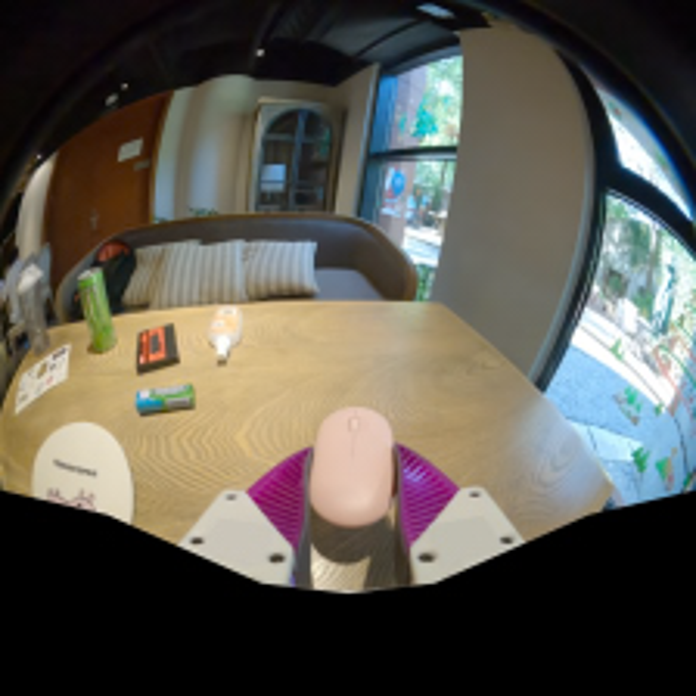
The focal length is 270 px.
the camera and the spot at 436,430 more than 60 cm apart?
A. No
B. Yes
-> A
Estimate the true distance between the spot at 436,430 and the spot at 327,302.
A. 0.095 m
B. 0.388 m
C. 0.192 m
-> B
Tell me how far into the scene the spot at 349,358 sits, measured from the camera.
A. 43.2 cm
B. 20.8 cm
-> A
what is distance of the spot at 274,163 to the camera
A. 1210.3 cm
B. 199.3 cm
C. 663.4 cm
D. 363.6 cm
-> B
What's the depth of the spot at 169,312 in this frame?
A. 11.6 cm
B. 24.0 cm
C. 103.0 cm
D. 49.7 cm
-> D
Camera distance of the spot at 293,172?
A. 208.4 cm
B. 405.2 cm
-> A
